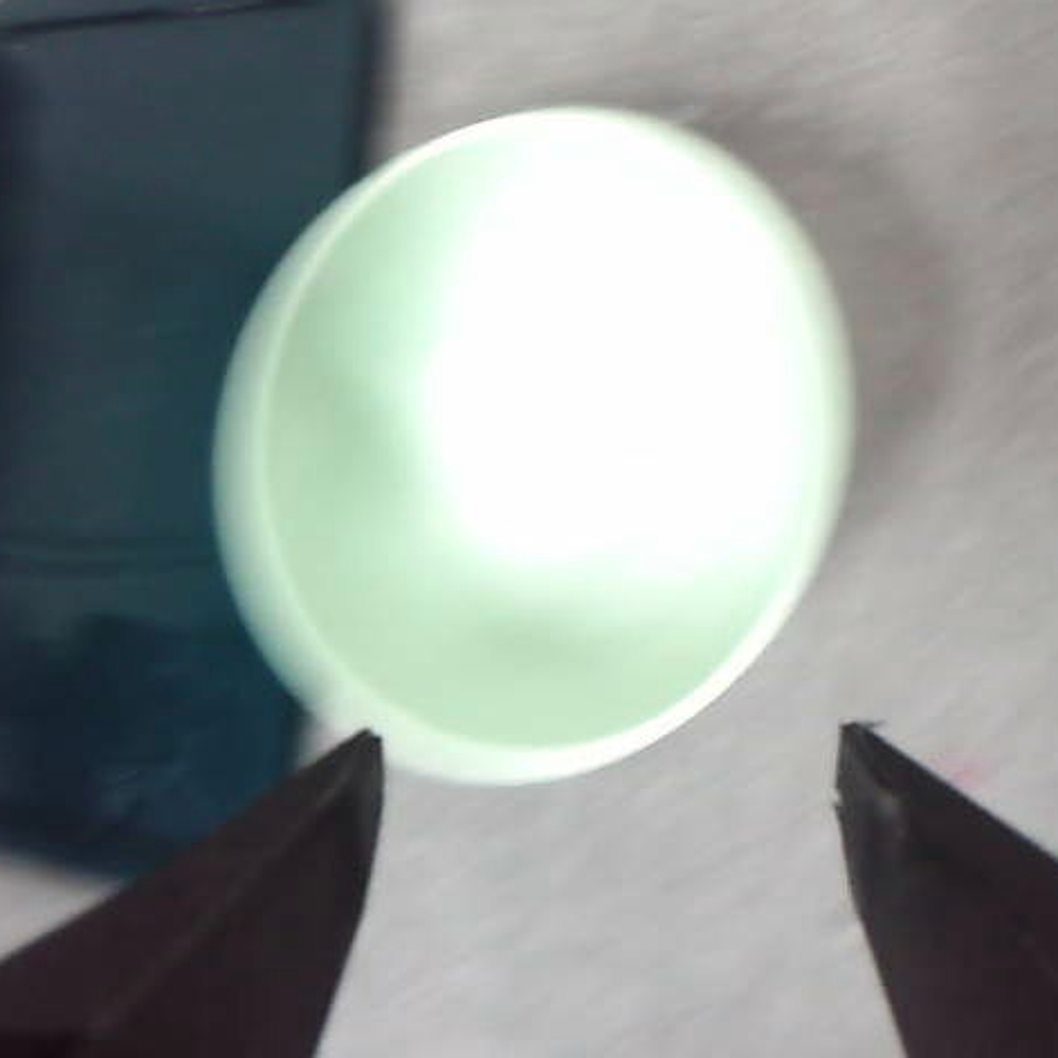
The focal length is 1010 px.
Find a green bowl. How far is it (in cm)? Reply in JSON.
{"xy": [533, 423], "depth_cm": 27.3}
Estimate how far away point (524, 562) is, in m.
0.272
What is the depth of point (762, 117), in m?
0.256
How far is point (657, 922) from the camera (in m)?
0.254
